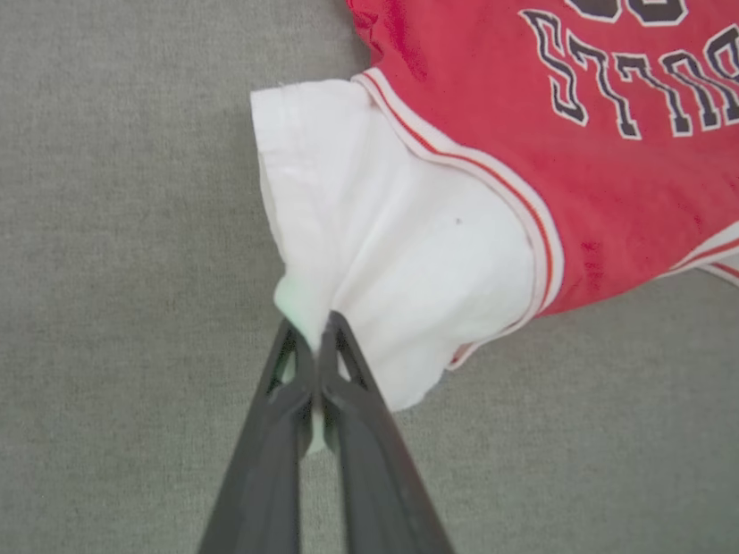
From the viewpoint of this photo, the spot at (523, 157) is 200 millimeters away.
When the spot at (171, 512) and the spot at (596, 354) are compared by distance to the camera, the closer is the spot at (171, 512).
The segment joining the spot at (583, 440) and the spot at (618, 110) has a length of 166 millimeters.
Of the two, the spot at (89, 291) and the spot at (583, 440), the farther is the spot at (583, 440).
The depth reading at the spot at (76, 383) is 175 millimeters.
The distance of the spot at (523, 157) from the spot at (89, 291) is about 200 millimeters.
